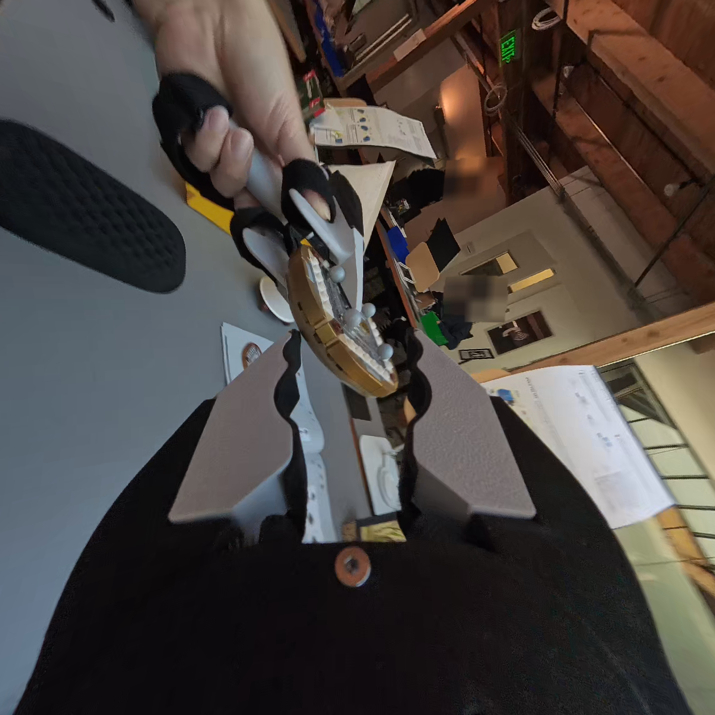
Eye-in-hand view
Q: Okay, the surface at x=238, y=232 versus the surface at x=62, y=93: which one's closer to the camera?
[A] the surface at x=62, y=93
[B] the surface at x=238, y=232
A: [B] the surface at x=238, y=232
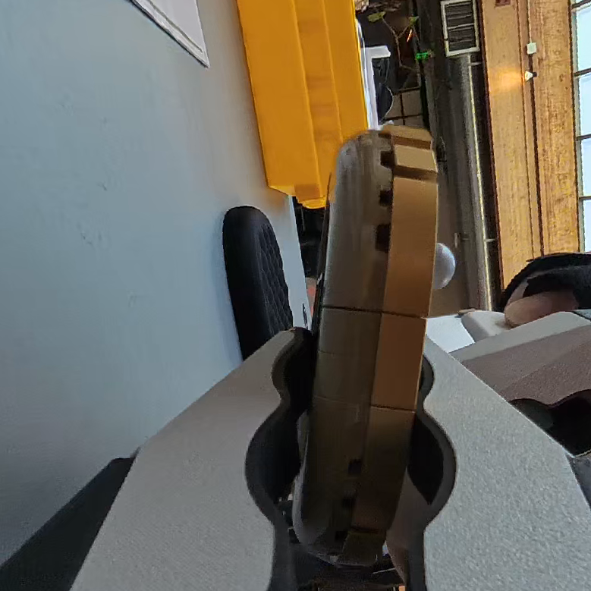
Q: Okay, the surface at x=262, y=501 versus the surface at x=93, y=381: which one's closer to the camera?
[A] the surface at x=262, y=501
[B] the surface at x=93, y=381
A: [A] the surface at x=262, y=501
